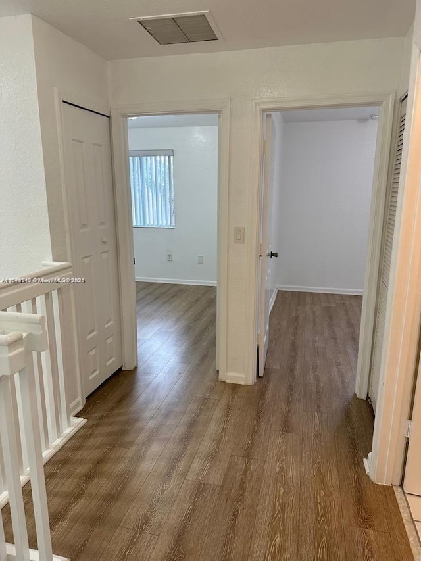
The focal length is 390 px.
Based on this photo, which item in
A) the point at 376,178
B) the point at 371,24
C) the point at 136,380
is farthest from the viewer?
the point at 136,380

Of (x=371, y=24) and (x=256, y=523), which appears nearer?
(x=256, y=523)

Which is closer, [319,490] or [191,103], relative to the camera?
[319,490]

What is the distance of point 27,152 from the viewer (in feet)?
7.13

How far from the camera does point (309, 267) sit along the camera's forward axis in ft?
19.4

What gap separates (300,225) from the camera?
5.80 m

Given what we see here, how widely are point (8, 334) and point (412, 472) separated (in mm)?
1931

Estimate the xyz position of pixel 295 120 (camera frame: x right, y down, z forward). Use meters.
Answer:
(1.17, -2.21, 5.34)

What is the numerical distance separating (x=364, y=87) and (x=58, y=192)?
6.52ft

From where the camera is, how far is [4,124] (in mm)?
2180

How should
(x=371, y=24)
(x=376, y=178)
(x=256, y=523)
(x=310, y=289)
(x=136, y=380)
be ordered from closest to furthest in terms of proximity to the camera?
(x=256, y=523) < (x=371, y=24) < (x=376, y=178) < (x=136, y=380) < (x=310, y=289)

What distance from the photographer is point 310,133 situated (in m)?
5.52

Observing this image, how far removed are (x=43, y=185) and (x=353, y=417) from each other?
8.01 ft

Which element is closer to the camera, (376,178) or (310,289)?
(376,178)

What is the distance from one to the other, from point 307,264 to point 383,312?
3.51m

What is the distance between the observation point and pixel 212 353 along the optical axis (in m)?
3.60

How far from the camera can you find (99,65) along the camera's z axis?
2648mm

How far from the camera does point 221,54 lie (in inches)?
101

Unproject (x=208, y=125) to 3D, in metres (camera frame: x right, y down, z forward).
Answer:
(-0.02, -2.30, 5.76)

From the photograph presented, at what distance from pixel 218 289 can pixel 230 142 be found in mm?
1067

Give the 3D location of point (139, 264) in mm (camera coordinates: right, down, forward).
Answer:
(-1209, -267, 6555)

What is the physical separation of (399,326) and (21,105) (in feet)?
7.49

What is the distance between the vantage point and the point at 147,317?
468cm
